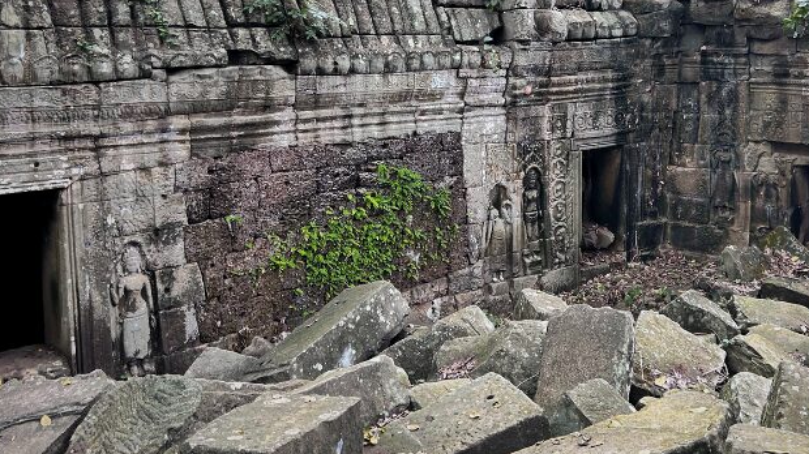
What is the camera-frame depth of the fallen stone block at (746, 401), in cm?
453.1
